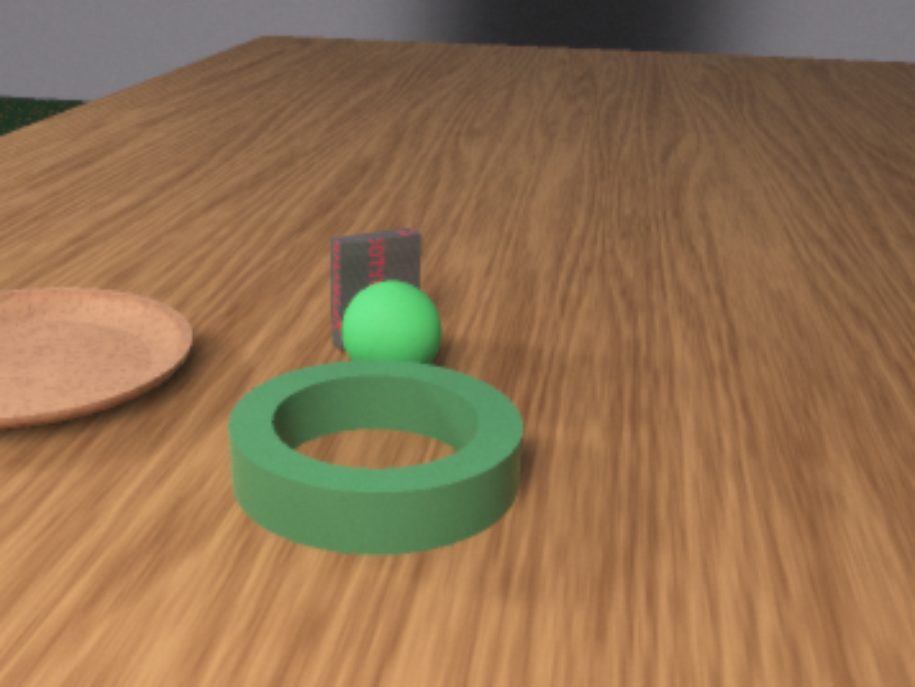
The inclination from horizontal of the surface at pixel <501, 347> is 0°.
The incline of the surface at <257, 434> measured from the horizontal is 1°.
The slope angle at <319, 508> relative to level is 90°.
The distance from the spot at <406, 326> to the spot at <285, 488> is 12 cm.
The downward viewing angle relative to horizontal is 22°.
